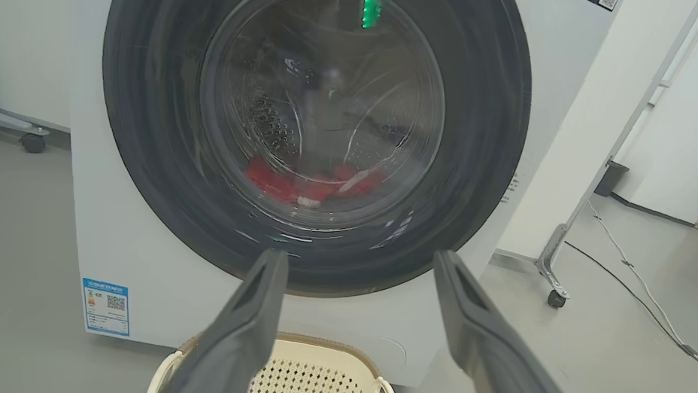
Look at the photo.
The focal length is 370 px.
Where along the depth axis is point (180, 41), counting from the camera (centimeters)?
Around 40.2 cm

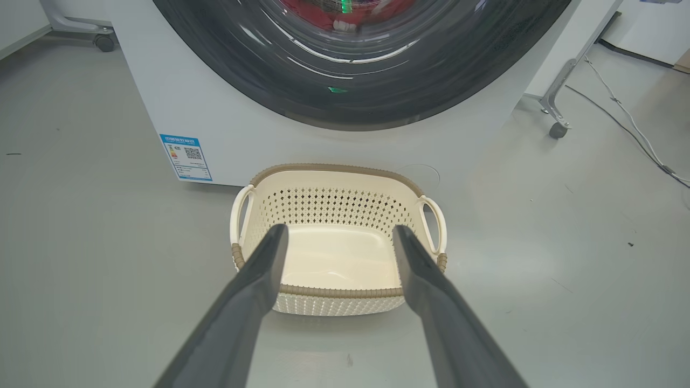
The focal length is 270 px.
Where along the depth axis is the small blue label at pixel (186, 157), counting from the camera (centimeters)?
Around 46.7 cm

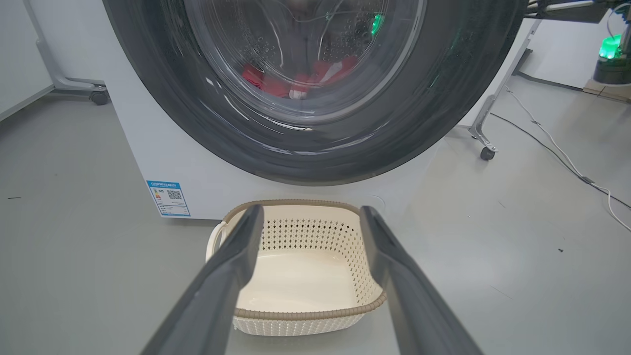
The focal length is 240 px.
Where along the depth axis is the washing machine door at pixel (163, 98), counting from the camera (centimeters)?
Around 33.5 cm

